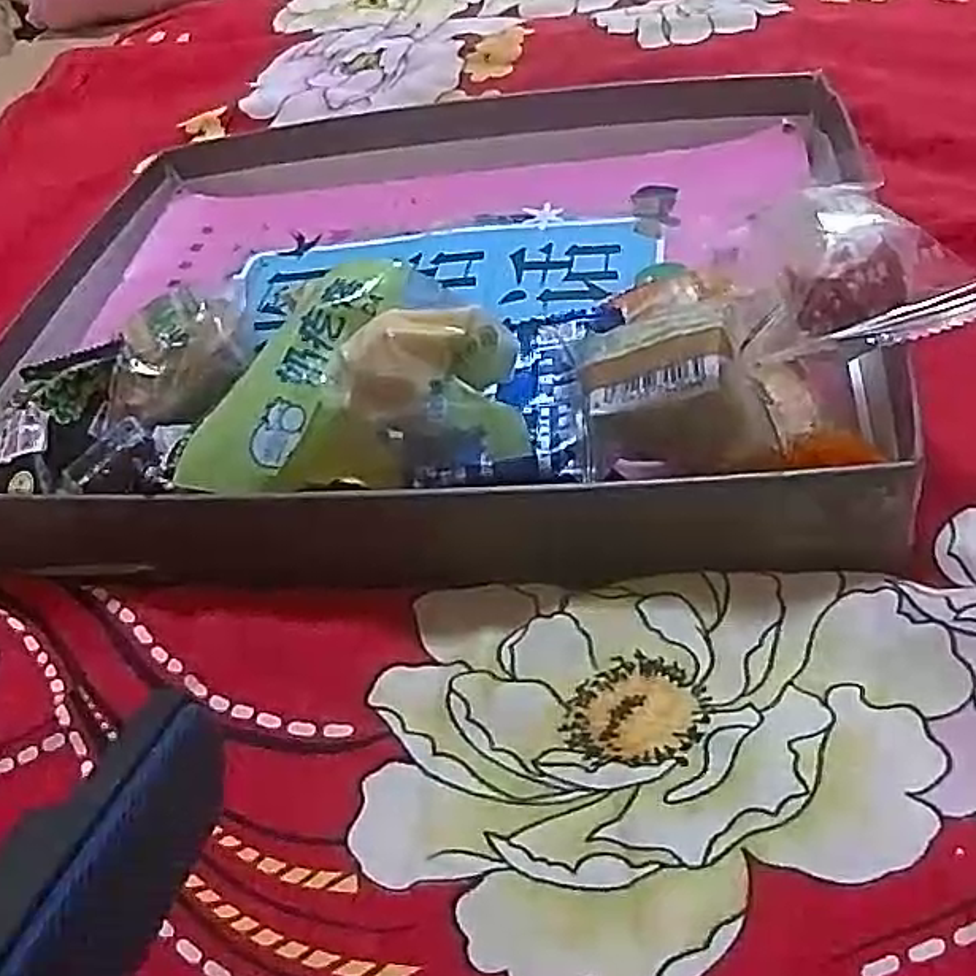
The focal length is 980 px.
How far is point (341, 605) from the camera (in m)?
0.240
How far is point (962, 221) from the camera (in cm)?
31.1
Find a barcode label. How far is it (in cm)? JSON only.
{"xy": [687, 375], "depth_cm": 21.8}
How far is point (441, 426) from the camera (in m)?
0.228
